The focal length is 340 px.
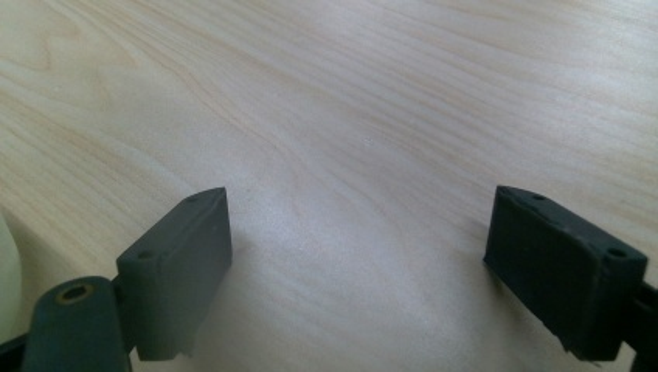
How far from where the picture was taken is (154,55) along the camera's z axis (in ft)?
0.482

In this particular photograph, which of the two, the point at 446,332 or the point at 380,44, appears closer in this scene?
the point at 446,332

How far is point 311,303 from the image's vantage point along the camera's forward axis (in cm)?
9.6

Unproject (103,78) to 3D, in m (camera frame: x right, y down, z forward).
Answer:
(-0.095, -0.045, 0.141)

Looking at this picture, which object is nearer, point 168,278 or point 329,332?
point 168,278

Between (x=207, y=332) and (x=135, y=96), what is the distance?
98 mm

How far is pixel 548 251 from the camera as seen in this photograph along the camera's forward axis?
6.9cm

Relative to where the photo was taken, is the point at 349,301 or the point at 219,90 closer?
the point at 349,301

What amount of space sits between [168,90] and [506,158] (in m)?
0.133

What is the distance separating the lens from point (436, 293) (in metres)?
0.097

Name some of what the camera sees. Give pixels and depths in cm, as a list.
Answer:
- desk (349,93): 13.5 cm

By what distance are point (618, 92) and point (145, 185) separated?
18.4 centimetres

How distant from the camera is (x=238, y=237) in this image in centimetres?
10.6

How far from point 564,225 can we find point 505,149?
0.060 meters

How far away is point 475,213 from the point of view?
10.9cm

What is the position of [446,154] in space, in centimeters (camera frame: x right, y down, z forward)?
(4.2, -1.1, 12.0)

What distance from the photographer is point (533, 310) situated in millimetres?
74

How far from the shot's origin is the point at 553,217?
0.231ft
